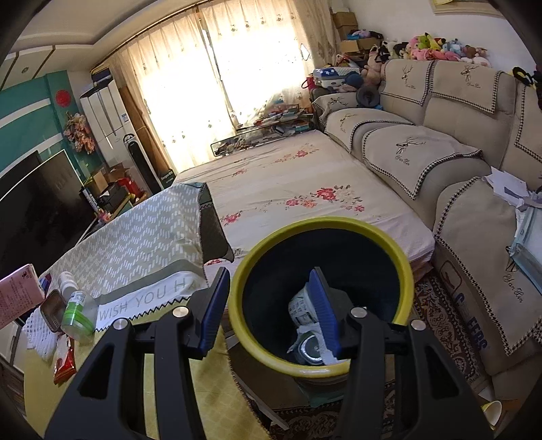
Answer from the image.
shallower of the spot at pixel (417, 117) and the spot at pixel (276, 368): The spot at pixel (276, 368).
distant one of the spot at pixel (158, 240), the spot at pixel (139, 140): The spot at pixel (139, 140).
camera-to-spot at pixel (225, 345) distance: 195 millimeters.
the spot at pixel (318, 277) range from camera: 106 millimeters.
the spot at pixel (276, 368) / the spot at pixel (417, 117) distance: 1769 millimeters.
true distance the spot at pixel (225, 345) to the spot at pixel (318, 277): 156 millimeters.
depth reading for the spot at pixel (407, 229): 804 millimeters.
